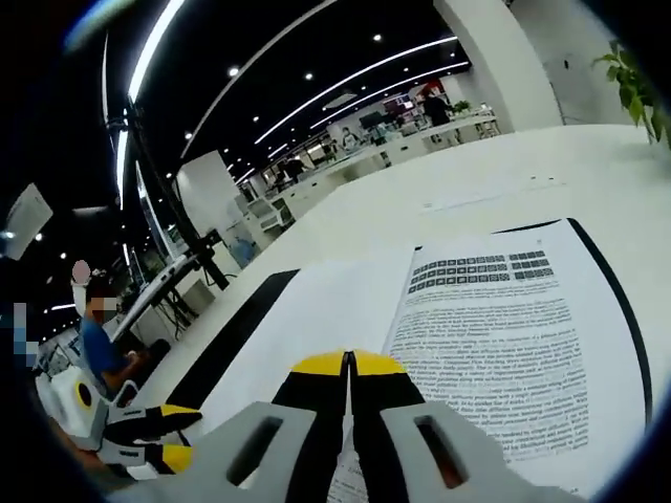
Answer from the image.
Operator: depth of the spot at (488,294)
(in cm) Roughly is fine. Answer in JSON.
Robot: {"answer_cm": 14}
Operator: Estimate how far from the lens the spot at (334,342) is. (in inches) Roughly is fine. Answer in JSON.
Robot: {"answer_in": 7}
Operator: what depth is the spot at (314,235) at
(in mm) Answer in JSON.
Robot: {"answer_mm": 515}
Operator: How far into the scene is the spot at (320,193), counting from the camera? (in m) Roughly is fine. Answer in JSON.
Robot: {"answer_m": 2.54}
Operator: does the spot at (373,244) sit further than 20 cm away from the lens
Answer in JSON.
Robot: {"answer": true}
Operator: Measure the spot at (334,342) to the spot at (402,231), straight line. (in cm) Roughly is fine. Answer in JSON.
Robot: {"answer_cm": 20}
